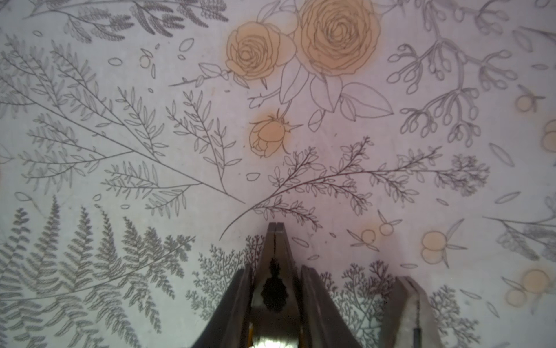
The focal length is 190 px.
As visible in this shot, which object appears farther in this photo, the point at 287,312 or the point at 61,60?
the point at 61,60

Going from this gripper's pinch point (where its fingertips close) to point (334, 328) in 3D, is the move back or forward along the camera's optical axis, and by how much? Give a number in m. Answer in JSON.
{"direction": "back", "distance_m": 0.033}

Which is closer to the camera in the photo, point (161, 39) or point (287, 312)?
point (287, 312)

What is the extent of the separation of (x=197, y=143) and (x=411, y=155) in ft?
0.34

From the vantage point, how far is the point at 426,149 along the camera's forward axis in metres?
0.09

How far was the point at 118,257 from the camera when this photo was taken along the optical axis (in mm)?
107

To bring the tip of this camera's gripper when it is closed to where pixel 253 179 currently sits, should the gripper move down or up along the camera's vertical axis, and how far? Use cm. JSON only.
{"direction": "up", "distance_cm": 4.6}

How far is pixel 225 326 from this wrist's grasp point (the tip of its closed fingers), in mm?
36

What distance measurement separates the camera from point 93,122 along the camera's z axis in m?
0.10

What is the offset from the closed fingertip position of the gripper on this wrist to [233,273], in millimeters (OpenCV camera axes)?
(-22, 0, 8)

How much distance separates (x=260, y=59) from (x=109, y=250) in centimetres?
12.5

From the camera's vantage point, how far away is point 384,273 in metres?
0.10

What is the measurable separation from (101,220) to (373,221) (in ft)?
0.47

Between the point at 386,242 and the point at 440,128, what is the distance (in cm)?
5.6

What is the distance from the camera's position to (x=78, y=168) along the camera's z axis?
0.11 m

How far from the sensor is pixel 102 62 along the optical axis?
102 millimetres

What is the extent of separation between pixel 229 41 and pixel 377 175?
0.310ft

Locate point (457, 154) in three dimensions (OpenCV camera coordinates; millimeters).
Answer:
(86, -7, 91)

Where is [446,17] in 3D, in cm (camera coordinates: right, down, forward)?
(7.9, -6.5, 8.8)

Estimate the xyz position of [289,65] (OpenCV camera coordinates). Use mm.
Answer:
(8, -48, 95)

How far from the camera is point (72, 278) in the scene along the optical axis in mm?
110

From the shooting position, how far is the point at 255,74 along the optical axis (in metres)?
0.10

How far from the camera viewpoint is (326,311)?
0.07m
